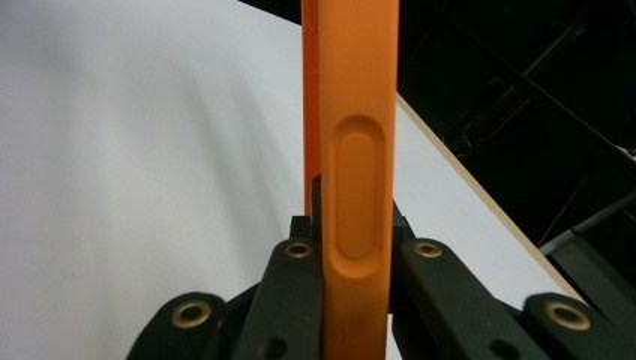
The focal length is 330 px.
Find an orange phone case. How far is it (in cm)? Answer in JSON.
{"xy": [359, 23], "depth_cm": 5.2}
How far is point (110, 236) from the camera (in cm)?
15.6
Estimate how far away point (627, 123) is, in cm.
121.6
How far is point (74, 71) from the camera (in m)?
0.22
